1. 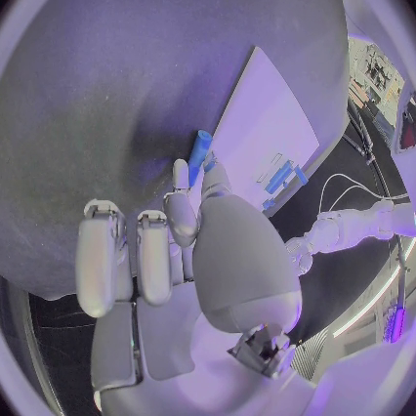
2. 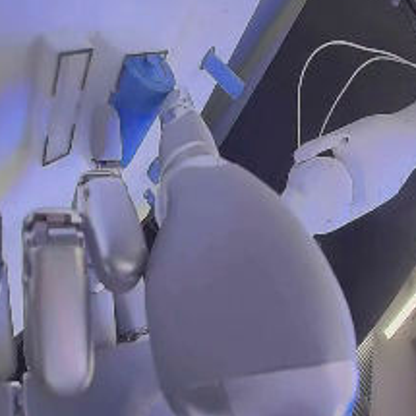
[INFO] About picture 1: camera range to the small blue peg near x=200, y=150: 112 millimeters
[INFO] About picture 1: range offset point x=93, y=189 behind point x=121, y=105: 28 millimeters
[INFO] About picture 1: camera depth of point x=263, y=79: 92 millimeters
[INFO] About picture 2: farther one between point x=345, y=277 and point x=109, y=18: point x=345, y=277
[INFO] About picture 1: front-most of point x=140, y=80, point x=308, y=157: point x=140, y=80
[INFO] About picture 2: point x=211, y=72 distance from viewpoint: 225 millimeters
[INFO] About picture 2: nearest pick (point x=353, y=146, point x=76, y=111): point x=76, y=111
